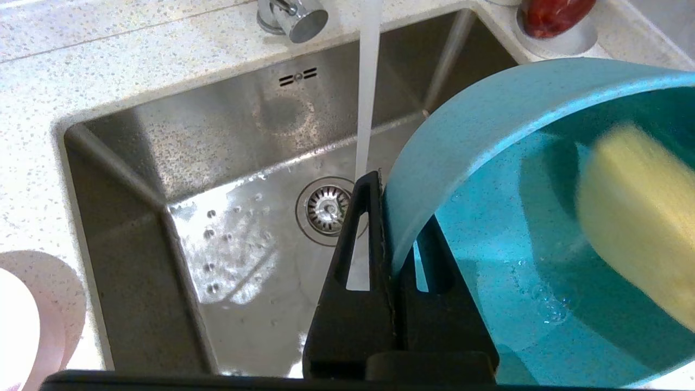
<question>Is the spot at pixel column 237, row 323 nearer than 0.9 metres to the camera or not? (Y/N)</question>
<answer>Y</answer>
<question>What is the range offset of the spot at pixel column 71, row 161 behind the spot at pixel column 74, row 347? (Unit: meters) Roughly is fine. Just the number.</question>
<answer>0.07</answer>
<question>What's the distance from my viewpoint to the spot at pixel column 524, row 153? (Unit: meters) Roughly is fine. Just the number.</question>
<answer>0.16</answer>
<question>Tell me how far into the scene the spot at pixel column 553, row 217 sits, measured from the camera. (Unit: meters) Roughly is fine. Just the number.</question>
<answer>0.17</answer>
